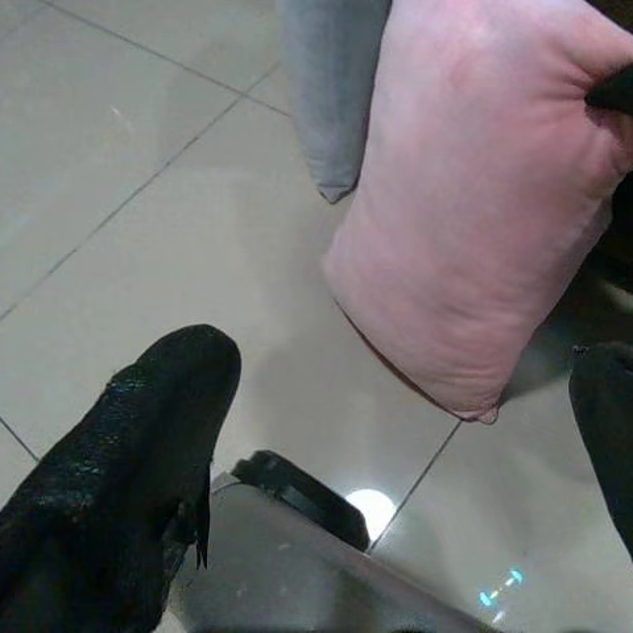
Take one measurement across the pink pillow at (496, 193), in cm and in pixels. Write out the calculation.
Actual span ≈ 21.6 cm
Edge pixels: (371, 114), (587, 251)
Apparent span = √((587 − 371)² + (251 − 114)²) = 256 px
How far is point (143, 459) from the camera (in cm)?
6.4
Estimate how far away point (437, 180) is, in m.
0.411
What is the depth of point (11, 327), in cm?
70.4
